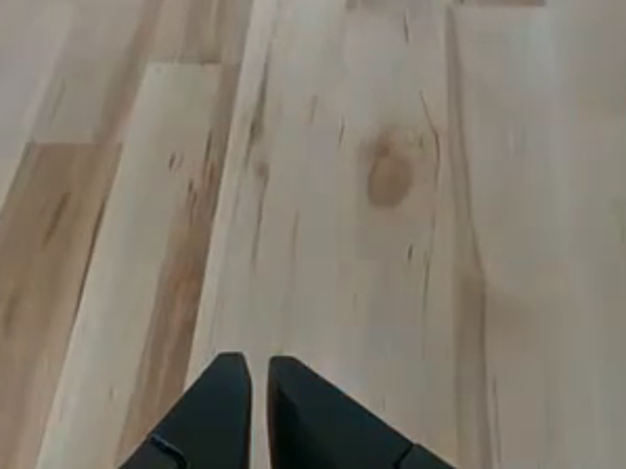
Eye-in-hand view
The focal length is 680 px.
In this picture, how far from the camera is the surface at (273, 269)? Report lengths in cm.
26.5 centimetres
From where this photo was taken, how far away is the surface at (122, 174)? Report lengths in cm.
28.8 centimetres
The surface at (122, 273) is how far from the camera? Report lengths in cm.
26.2 centimetres
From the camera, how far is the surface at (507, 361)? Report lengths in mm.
246 millimetres
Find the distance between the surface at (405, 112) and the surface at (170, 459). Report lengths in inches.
10.2 inches
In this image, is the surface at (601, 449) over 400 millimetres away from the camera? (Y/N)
N
